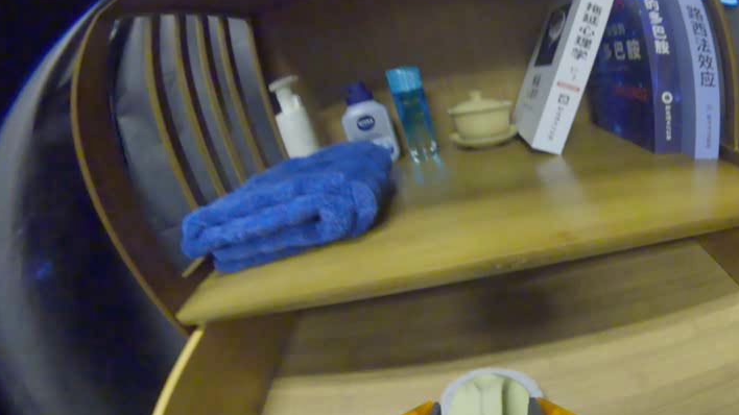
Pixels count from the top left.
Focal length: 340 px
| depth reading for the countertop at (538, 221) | 20.2 centimetres |
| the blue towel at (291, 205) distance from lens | 25.0 centimetres |
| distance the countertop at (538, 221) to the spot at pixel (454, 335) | 14.6 centimetres |
